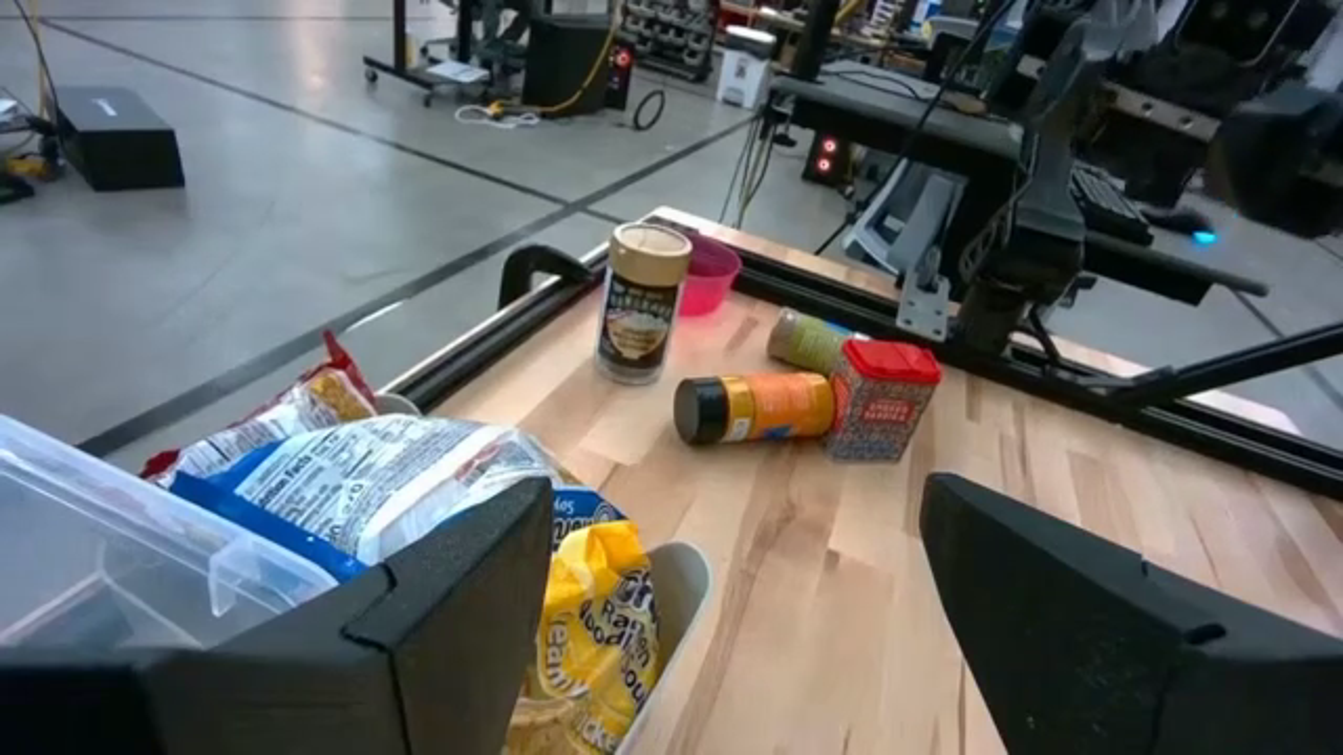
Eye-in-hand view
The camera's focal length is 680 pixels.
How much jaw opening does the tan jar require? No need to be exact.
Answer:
5 centimeters
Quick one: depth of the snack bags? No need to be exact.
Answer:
24 centimeters
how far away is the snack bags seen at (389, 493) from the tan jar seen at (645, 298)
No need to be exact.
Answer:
28 centimeters
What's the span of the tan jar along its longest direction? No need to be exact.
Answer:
12 centimeters
